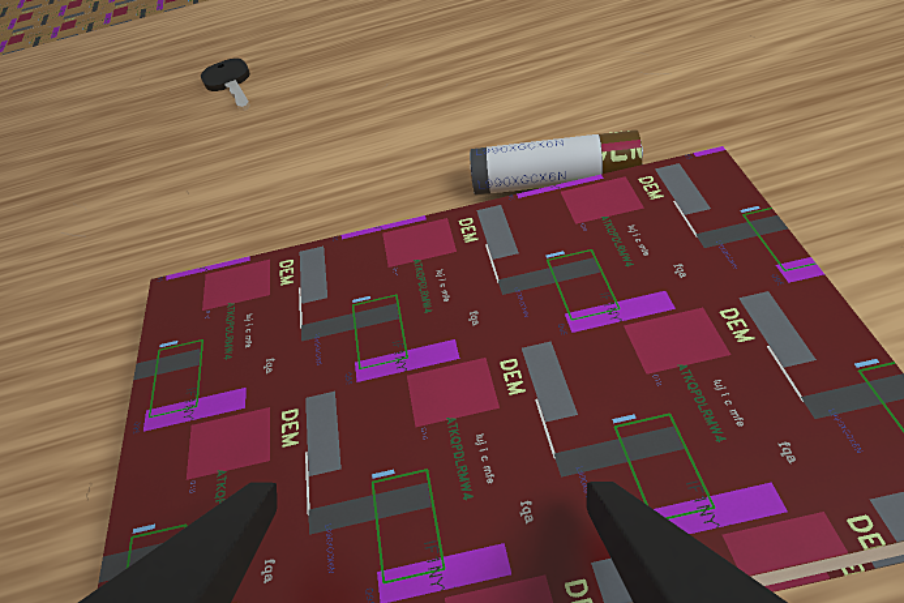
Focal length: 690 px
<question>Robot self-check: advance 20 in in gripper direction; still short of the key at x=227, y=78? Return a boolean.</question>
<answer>False</answer>
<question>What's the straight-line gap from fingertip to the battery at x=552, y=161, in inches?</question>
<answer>6.0 in.</answer>
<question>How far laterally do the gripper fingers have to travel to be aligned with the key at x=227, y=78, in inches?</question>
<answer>Left by 4.4 in.</answer>
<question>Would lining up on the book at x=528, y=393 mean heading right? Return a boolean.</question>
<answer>True</answer>
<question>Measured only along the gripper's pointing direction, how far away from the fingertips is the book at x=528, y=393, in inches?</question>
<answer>1.5 in.</answer>
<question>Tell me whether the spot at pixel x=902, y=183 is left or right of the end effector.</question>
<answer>Right.</answer>
